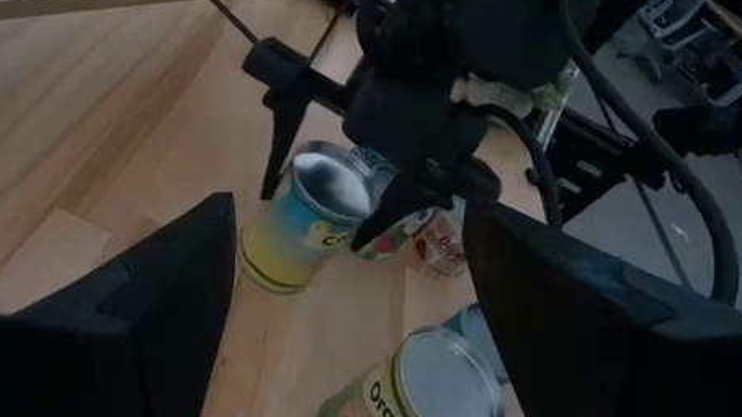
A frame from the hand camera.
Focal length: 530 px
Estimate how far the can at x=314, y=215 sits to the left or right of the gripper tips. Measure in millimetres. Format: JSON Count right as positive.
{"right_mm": -9}

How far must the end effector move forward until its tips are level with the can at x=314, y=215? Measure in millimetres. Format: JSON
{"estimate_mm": 210}

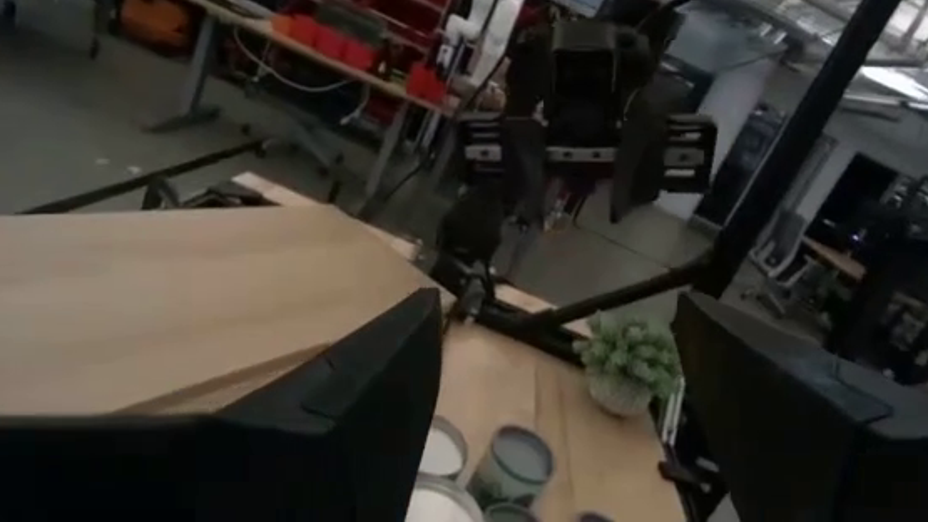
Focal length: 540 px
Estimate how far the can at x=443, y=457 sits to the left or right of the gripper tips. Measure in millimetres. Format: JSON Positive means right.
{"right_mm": -70}

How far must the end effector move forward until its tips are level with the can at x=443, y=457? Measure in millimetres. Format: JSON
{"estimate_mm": 233}

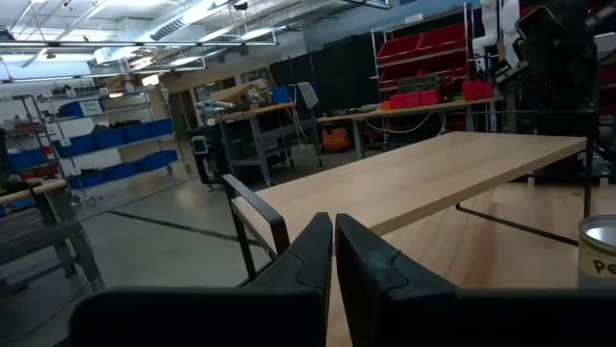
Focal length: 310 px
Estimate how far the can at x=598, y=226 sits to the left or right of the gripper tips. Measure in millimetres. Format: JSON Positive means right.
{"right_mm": 247}

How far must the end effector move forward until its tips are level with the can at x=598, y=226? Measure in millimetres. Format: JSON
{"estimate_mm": 148}

